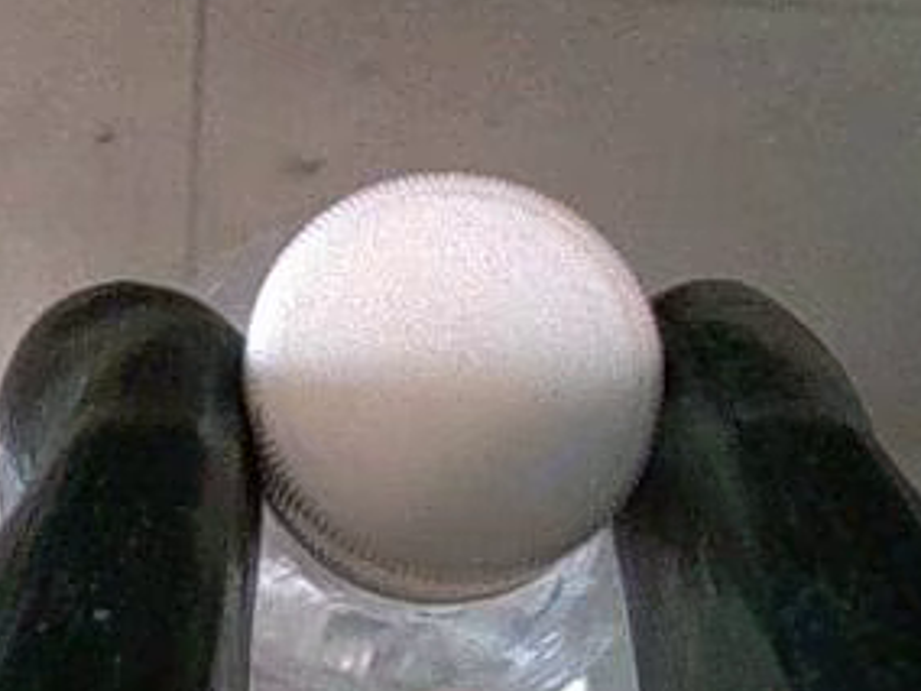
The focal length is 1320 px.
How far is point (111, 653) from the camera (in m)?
0.060
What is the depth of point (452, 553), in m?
0.086
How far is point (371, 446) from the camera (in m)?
0.086
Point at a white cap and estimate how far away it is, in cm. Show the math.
Location: (452, 345)
Endpoints: (415, 179), (497, 593)
Span in the image = √((497 - 415)² + (593 - 179)²) = 422 px
Actual span ≈ 2.8 cm
Distance from the camera = focal length × actual span / span in the image = 1320 × 2.8 / 422 = 8.8 cm
